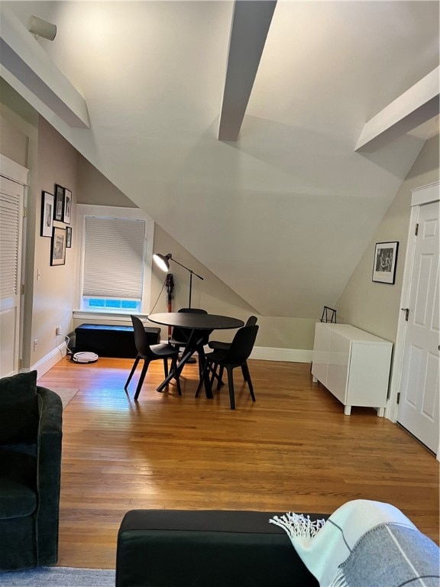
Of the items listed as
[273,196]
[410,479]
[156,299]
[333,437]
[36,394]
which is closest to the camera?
[36,394]

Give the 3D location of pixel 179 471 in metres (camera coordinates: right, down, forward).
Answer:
(-0.27, 1.19, 2.62)

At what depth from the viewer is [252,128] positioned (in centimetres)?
338

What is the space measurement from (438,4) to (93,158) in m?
2.95

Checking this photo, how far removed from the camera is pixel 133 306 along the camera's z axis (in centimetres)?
580

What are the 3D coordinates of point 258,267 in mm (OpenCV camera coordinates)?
(475, -324, 4824)

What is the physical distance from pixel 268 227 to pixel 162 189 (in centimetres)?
120

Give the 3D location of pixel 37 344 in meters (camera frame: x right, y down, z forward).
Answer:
(-2.01, 0.56, 4.33)

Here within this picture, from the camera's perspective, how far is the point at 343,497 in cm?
245

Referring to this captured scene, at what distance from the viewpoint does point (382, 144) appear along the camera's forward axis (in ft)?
10.8

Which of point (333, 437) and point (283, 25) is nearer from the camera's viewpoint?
point (283, 25)

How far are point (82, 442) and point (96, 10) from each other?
3127mm

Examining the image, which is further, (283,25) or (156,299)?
(156,299)

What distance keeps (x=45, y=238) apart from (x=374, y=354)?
3.70 m

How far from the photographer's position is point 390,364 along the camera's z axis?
12.4 feet

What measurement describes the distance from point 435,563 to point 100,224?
17.9ft

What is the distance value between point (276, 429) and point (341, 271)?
7.43 ft

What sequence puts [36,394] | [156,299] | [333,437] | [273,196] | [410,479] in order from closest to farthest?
[36,394], [410,479], [333,437], [273,196], [156,299]

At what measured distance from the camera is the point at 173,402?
385 cm

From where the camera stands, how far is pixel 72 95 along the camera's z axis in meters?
3.12

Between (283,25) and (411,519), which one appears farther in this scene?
(283,25)

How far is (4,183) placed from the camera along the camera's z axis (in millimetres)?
3547

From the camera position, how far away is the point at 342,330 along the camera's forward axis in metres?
4.35
